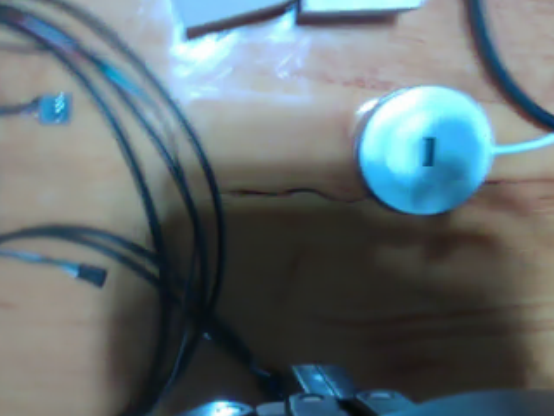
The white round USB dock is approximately 62 mm in width.
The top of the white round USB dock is 21 mm above the tabletop.
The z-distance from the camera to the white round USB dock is 361 mm.
